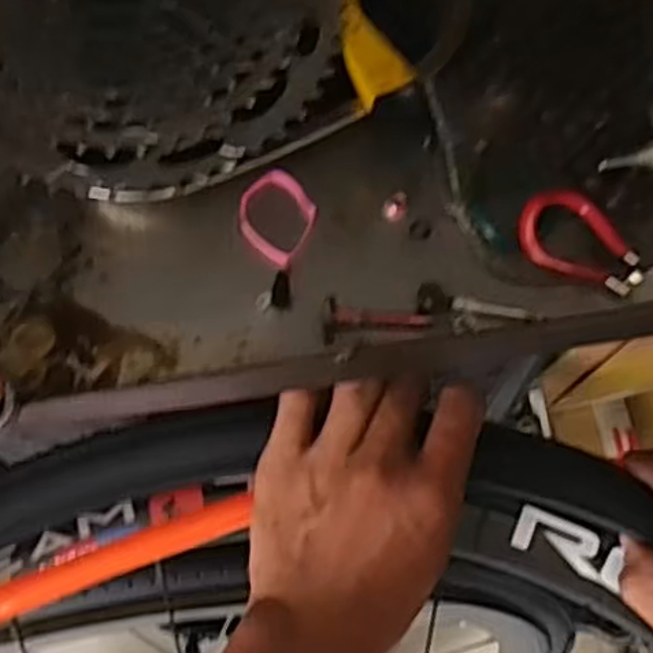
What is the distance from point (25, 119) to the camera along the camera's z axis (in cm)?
34.8

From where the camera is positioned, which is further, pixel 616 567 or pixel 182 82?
pixel 616 567

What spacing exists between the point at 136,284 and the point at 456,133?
0.154 m

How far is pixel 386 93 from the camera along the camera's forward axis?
351mm

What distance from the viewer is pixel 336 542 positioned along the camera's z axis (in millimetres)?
361

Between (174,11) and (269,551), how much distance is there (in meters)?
0.231

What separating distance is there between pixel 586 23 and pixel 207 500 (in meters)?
0.289

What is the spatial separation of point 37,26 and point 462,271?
203 millimetres

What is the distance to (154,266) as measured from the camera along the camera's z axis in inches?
14.26

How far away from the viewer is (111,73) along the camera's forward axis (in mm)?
346

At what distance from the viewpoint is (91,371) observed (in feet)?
1.120

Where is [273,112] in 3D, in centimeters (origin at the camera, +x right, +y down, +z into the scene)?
(-2.2, -8.9, 35.4)

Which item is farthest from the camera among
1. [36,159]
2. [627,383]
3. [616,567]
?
[627,383]

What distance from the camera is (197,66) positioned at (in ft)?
1.144

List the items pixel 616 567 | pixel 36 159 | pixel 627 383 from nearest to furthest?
pixel 36 159
pixel 616 567
pixel 627 383

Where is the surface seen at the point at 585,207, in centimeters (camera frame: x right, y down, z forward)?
(10.6, -4.9, 35.9)

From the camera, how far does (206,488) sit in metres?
0.427

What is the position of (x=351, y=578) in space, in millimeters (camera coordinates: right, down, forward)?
(10, 104, 358)

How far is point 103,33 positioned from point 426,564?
0.843ft

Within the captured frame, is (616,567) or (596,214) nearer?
(596,214)

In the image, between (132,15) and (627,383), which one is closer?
(132,15)

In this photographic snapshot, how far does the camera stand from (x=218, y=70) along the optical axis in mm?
349

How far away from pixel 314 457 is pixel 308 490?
0.046ft
